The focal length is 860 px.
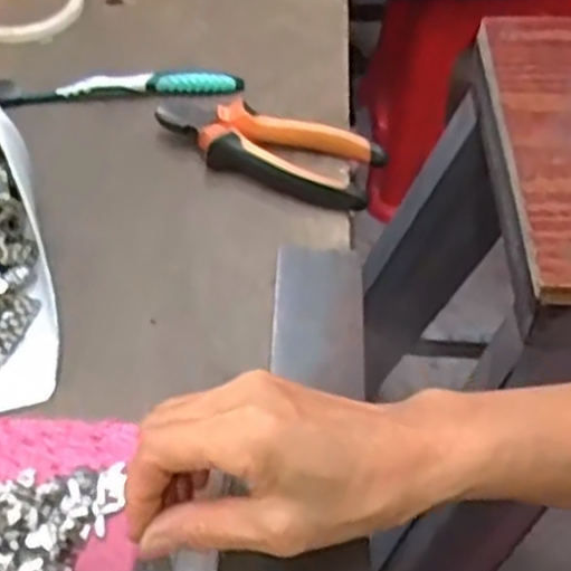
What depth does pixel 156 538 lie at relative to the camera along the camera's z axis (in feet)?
1.158

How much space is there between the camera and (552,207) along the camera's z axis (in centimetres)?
58.6

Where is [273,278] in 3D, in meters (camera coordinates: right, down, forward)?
(-0.007, -0.004, 0.496)

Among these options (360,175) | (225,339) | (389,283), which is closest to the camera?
(225,339)

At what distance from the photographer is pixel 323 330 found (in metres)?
0.473

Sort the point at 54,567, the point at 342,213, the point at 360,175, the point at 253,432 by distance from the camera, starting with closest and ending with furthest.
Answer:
the point at 253,432 < the point at 54,567 < the point at 342,213 < the point at 360,175

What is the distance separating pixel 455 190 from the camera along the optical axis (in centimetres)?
81.0

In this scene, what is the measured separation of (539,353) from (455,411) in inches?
9.88

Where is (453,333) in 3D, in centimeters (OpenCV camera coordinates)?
(21.9, 6.2, 114.9)

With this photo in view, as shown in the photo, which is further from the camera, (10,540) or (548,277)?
(548,277)

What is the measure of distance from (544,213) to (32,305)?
0.336 meters

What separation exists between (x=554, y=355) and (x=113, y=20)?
42.4 cm

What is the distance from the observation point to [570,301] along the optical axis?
55.6 centimetres

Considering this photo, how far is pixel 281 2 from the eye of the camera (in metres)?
0.684

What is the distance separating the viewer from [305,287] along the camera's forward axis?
0.487m

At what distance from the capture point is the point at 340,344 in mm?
467

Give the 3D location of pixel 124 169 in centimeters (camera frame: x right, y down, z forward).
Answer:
(-10.5, -7.5, 55.4)

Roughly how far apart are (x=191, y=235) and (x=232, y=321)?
0.233 ft

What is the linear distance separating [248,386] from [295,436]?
0.094 ft

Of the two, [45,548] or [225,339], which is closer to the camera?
[45,548]

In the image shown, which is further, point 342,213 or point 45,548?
point 342,213

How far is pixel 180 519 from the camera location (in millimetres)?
352

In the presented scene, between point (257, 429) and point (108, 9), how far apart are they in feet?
1.555
